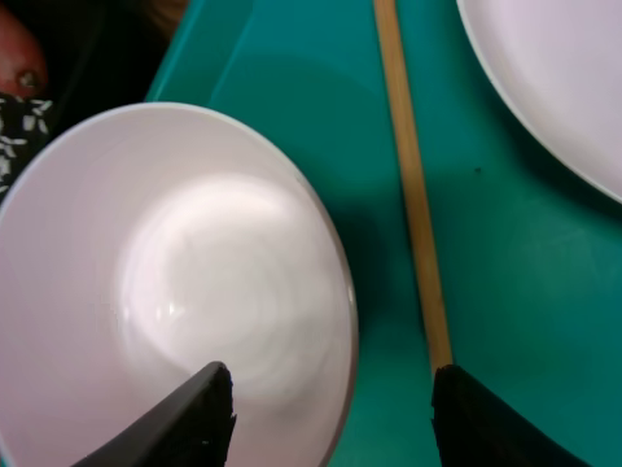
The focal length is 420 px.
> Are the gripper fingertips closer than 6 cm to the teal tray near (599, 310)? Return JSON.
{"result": false}
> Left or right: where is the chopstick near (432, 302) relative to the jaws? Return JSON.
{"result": "right"}
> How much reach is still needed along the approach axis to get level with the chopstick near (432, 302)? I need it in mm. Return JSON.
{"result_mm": 41}
